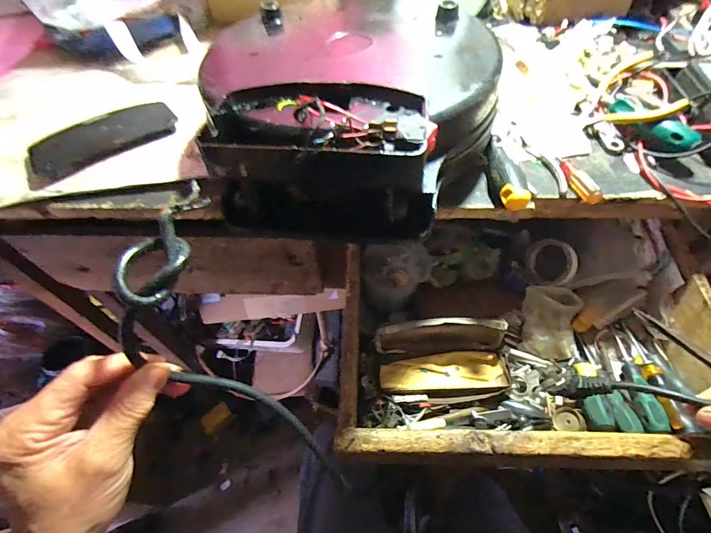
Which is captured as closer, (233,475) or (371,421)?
(371,421)

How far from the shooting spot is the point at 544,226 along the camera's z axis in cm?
48.3

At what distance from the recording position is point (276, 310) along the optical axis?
0.817m

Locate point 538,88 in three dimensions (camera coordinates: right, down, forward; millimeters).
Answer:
(230, -223, 452)

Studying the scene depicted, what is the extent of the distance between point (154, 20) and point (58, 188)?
327 millimetres

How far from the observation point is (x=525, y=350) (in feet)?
1.501

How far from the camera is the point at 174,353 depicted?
0.868 meters

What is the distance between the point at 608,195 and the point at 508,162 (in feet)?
0.360

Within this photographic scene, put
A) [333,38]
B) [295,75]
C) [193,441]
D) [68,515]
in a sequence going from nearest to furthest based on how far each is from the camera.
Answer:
[68,515] < [295,75] < [333,38] < [193,441]

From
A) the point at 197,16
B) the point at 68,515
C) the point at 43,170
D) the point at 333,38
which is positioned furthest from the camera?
the point at 197,16

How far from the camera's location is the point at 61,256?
508 mm

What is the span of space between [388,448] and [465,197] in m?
0.250

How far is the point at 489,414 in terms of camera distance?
16.23 inches

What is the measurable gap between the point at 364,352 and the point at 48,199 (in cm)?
39.9

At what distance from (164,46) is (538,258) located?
663 mm

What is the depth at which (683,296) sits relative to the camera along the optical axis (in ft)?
1.343

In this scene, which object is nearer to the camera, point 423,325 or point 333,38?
point 333,38

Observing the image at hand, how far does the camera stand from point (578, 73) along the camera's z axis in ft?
1.453

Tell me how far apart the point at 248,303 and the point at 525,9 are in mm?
734

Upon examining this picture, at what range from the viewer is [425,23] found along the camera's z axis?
0.385m

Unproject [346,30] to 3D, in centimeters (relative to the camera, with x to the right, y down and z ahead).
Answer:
(-0.9, -24.6, 37.6)

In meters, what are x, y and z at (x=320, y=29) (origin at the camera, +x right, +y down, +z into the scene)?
(-0.037, -0.252, 0.383)

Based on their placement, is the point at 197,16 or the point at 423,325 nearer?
the point at 423,325
